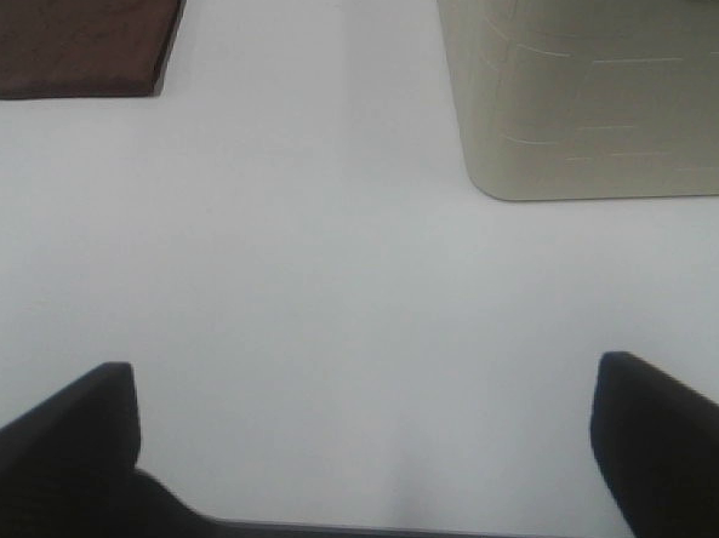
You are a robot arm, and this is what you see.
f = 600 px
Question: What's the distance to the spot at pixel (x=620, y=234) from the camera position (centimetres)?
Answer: 41.2 cm

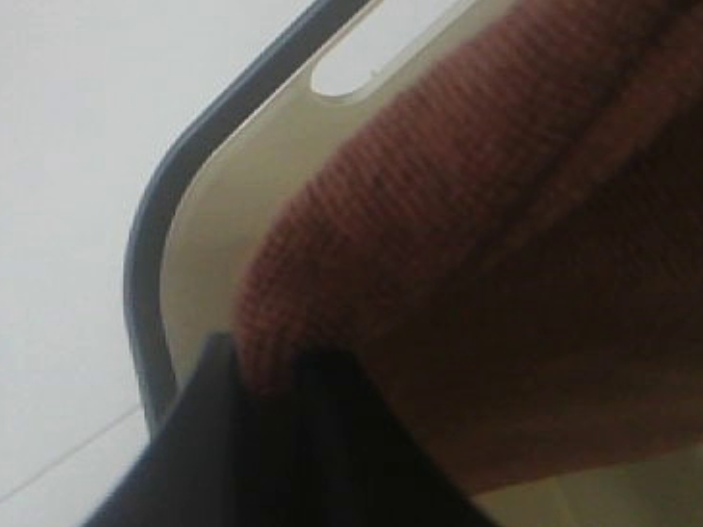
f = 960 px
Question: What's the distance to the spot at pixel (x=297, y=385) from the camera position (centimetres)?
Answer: 10.4 cm

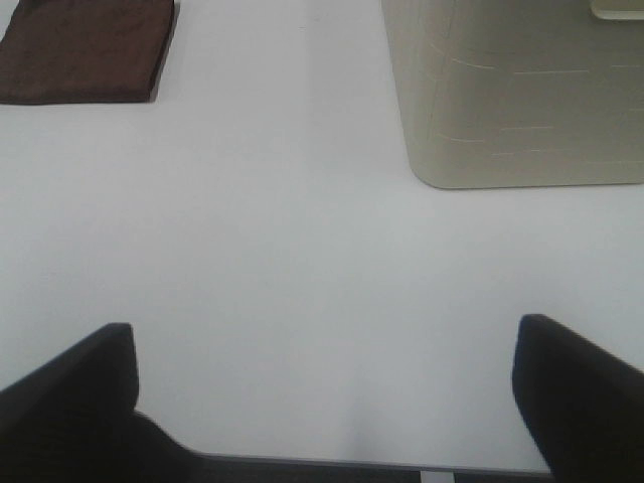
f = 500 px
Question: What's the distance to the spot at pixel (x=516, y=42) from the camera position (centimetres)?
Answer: 28.2 cm

